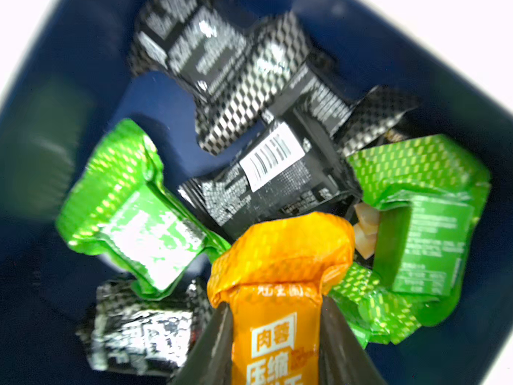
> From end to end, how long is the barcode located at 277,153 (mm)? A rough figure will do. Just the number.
26
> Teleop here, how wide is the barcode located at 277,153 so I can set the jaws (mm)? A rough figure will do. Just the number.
14
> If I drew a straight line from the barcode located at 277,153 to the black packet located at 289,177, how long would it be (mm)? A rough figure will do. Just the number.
11
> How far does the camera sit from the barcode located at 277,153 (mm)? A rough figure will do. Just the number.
100
